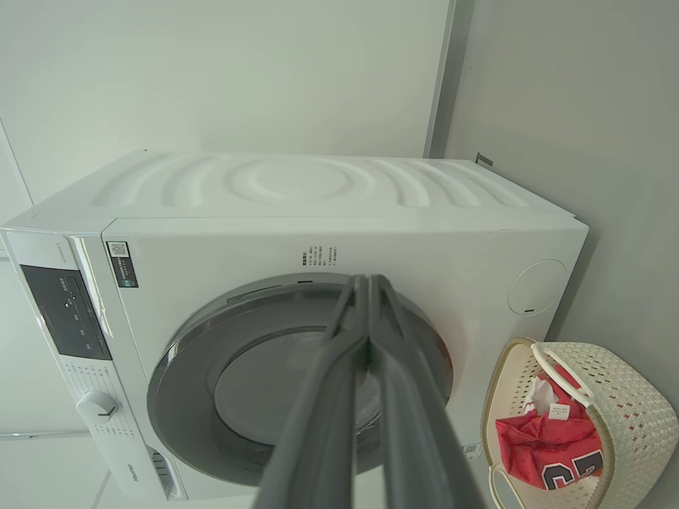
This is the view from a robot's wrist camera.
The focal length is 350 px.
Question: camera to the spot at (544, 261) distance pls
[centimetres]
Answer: It's about 48.4 cm away.

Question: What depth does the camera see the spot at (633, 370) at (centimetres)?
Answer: Approximately 44.1 cm.

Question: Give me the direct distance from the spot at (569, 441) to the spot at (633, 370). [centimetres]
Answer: It comes to 13.3 cm.

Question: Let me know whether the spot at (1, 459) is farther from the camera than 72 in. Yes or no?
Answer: No

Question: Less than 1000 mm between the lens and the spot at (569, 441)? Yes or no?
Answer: Yes

